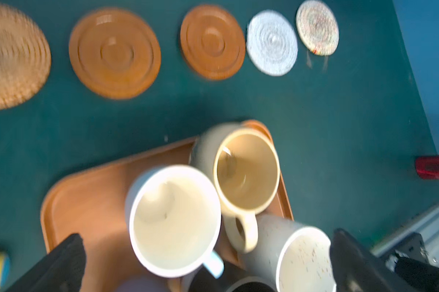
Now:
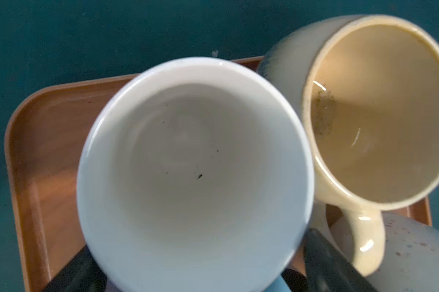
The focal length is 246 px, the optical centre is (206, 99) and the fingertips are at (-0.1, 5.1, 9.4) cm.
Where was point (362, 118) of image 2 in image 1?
[247, 168]
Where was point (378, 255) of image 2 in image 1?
[255, 239]
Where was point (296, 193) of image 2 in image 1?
[213, 224]
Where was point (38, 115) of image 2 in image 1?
[59, 197]
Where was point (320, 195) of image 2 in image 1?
[227, 215]
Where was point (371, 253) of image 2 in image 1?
[251, 238]
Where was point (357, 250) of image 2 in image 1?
[246, 238]
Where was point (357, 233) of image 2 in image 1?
[245, 229]
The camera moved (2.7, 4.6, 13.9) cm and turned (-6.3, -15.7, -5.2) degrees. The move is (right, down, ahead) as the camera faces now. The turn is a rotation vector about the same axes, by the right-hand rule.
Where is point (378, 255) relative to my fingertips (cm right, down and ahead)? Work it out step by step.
Same point in image 1: (255, 239)
Lens distortion: small
With the camera's turn undone = (255, 239) rotated by (6.3, 15.7, 5.2) degrees = (313, 222)
Shift in x = 313 - 378 = -65 px
Pixels from centre = 313 - 206 = 107 px
Depth = (focal length · move right - pixels from centre · move ahead) / shift = (246 · 2.7 - 107 · 13.9) / (-65) = (664.2 - 1487.3) / (-65) = -823.1 / (-65) = 12.7 cm
Right of the camera ≈ 8.9 cm
Down from the camera ≈ 7.5 cm
From the fingertips = (right, down, depth) - fingertips = (8.9, 7.5, 12.7) - (-0.1, 5.1, 9.4) = (9.0, 2.4, 3.3) cm
Between the fingers? no
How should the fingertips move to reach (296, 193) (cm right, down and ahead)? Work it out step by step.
Same point in image 1: (213, 224)
Lens distortion: small
With the camera's turn undone = (213, 224) rotated by (6.3, 15.7, 5.2) degrees = (270, 199)
Shift in x = 270 - 296 = -26 px
Pixels from centre = 270 - 206 = 64 px
Depth = (focal length · move right - pixels from centre · move ahead) / shift = (246 · 2.7 - 64 · 13.9) / (-26) = (664.2 - 889.6) / (-26) = -225.4 / (-26) = 8.7 cm
Right of the camera ≈ 3.2 cm
Down from the camera ≈ 3.1 cm
From the fingertips = (right, down, depth) - fingertips = (3.2, 3.1, 8.7) - (-0.1, 5.1, 9.4) = (3.3, -2.0, -0.7) cm
Between the fingers? no
